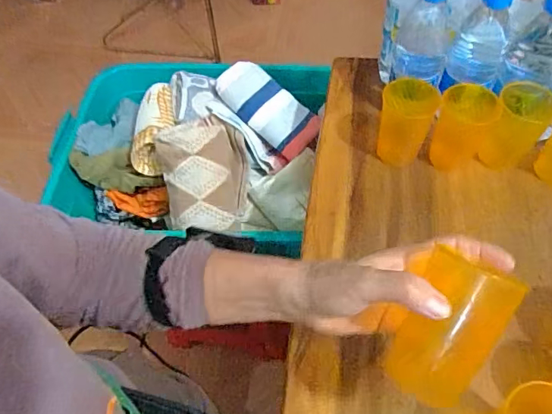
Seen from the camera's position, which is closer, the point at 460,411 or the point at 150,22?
the point at 460,411

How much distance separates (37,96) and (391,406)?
1831mm

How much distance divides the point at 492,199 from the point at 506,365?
0.200m

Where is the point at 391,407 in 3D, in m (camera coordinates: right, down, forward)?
(0.102, 0.177, 0.412)

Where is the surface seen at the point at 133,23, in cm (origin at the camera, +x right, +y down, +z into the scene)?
(-56.0, -72.3, 185.4)

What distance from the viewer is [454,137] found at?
55.5 centimetres

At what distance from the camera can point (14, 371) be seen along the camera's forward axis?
0.251 m

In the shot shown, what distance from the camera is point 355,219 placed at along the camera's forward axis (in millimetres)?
536

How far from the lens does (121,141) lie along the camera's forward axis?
0.823 metres

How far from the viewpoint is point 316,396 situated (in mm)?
417

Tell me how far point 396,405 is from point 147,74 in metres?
0.781

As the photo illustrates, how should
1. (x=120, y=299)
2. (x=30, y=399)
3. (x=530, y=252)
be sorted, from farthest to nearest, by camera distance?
(x=530, y=252)
(x=120, y=299)
(x=30, y=399)

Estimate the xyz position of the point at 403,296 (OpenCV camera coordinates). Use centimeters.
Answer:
(7.7, 5.4, 28.2)

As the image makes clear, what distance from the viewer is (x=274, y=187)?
0.734 m

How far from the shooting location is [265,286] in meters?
0.351

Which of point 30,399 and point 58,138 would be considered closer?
point 30,399

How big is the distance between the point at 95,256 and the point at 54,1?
206.8 centimetres

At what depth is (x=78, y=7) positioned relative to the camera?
2.042 meters

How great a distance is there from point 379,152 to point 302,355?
263mm

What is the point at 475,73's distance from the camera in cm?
57.7

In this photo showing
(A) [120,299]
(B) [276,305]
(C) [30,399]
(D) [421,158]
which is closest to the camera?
(C) [30,399]

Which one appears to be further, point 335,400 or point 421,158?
point 421,158

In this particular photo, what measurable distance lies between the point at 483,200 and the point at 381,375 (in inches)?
9.66
